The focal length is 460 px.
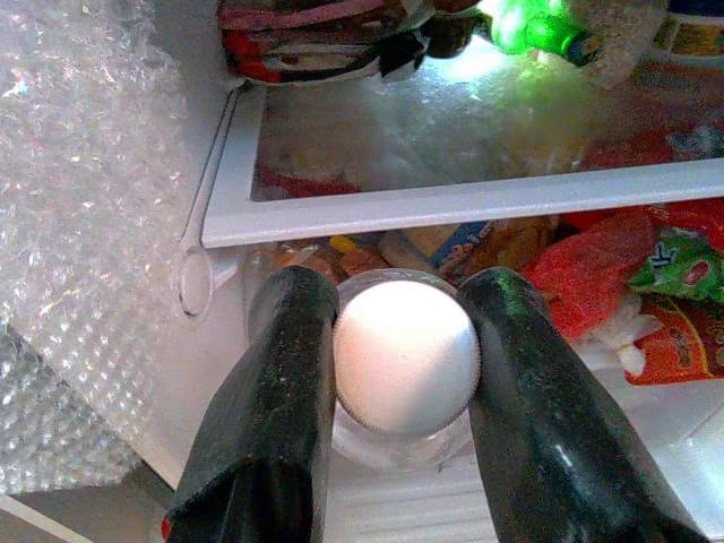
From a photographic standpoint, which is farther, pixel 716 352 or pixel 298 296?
pixel 716 352

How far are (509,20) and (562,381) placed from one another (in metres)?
0.472

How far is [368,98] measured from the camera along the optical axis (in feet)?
1.527

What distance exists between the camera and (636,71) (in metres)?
0.455

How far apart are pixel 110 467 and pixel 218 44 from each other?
339mm

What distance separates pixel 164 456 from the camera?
0.236 meters

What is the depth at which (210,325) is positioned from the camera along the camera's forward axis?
27.9 cm

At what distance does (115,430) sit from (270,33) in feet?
1.214

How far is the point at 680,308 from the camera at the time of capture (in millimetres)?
419

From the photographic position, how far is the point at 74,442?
0.612 ft

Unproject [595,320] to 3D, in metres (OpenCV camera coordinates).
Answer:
(0.203, 0.044, 0.396)

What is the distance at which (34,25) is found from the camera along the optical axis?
12.1 centimetres

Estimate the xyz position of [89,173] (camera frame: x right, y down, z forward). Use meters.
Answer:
(-0.090, -0.032, 0.146)

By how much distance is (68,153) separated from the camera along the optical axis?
5.37 inches

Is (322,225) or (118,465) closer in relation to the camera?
(118,465)

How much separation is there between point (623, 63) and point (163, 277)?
1.463ft

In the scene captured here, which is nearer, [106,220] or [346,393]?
[346,393]
